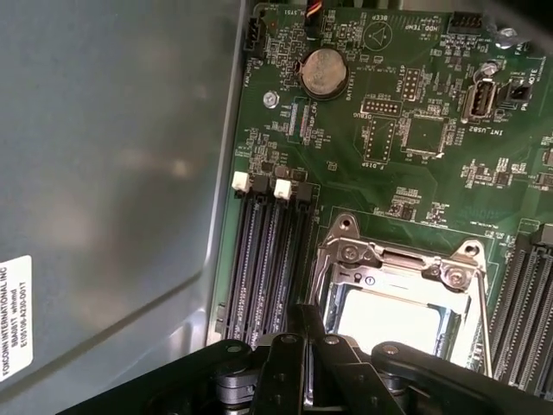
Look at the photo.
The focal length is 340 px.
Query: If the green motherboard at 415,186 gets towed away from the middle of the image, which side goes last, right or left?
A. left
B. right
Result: A.
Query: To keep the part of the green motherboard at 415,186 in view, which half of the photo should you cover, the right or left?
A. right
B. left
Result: B.
